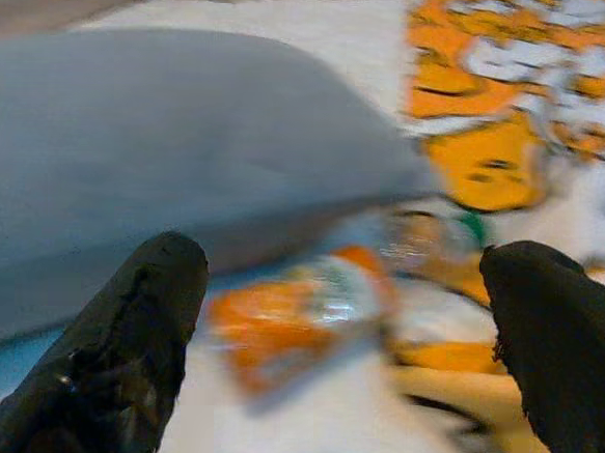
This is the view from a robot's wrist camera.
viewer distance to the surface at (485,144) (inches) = 13.6
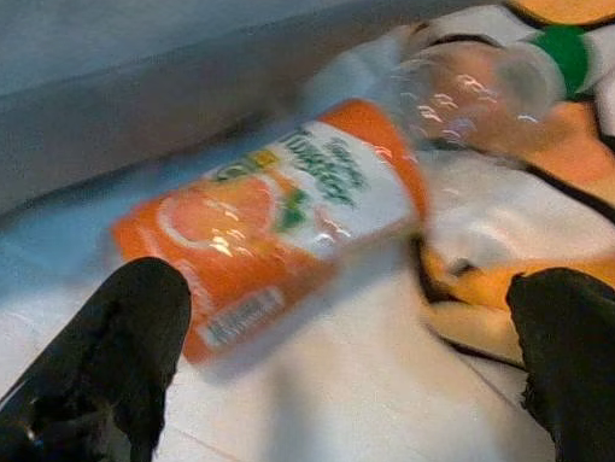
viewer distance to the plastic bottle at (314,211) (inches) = 5.5
